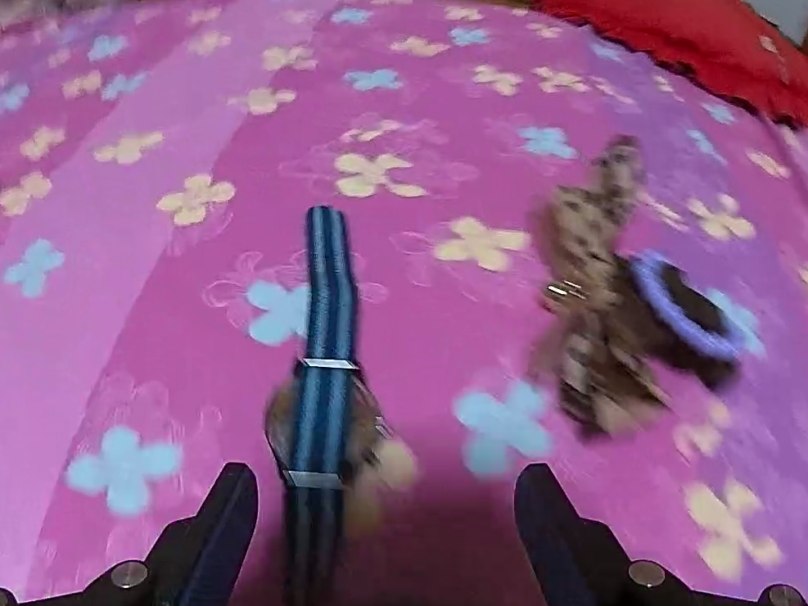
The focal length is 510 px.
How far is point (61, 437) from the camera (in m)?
0.169
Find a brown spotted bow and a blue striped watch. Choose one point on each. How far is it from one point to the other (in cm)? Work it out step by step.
Brown spotted bow: pixel (599, 289), depth ≈ 19.5 cm
Blue striped watch: pixel (325, 379), depth ≈ 17.5 cm
Difference across the image ≈ 11.6 cm
Depth difference = 19.5 - 17.5 = 2.0 cm
Distance = sqrt(difference across the image^2 + depth difference^2) = sqrt(11.6^2 + 2.0^2) = 11.8 cm
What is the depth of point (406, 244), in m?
0.231
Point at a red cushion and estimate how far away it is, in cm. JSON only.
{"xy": [685, 27], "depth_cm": 39.5}
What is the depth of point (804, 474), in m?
0.167
